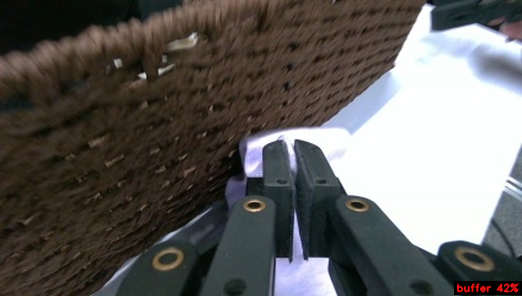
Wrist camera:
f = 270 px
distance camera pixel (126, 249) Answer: Depth: 12.8 centimeters.
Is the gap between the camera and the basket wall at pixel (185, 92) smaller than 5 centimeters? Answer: no
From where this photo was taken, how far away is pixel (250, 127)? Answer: I'd estimate 13.5 centimeters.
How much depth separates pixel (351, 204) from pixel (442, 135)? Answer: Approximately 16.0 centimeters.
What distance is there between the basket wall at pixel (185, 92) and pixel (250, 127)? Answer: About 4.9 centimeters.
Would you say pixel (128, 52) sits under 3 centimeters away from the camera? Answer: no
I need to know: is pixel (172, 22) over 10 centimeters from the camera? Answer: no
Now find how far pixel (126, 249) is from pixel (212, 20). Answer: approx 11.1 centimeters
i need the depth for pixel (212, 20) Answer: Somewhere near 8.2 centimeters.
